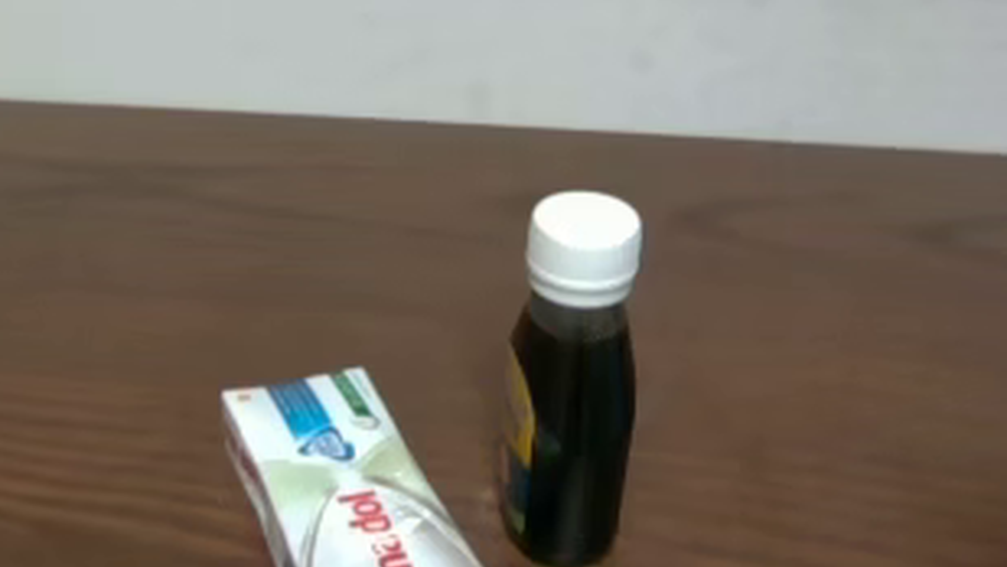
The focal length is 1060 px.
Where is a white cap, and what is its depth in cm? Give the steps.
Location: (588, 226)
Opposite edges: (584, 193), (584, 307)
Apparent size = 307 - 193 = 114 px
Actual size ≈ 3.1 cm
Distance from the camera = focal length · actual size / apparent size = 1060 · 3.1 / 114 = 28.8 cm
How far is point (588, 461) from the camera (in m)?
0.30
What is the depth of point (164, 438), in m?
0.38
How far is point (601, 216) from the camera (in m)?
0.28
